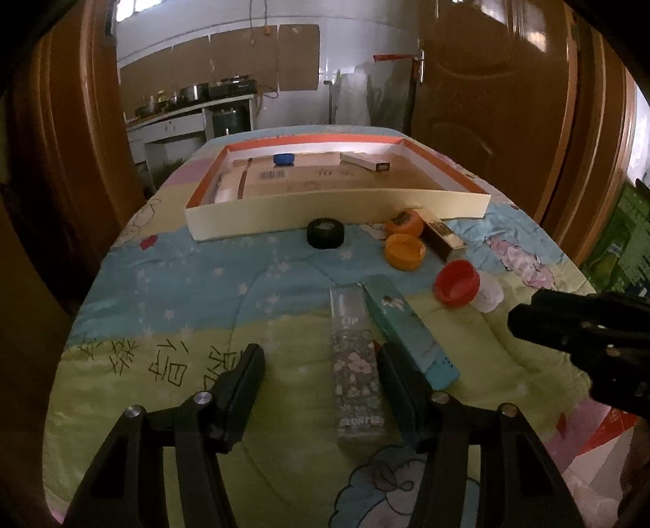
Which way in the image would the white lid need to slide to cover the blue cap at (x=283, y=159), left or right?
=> left
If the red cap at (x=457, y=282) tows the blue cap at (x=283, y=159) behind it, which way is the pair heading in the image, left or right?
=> right
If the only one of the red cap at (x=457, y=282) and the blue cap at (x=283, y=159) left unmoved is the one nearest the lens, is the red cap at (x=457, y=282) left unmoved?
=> yes
